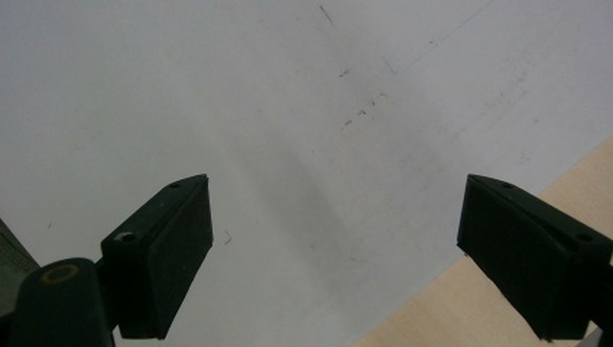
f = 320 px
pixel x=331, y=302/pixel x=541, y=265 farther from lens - Pixel x=331, y=302.
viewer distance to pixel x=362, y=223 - 21 cm.
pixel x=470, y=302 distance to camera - 23 cm.
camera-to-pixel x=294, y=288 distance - 20 cm.
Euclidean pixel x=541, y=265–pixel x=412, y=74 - 17 cm.
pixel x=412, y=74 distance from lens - 21 cm.
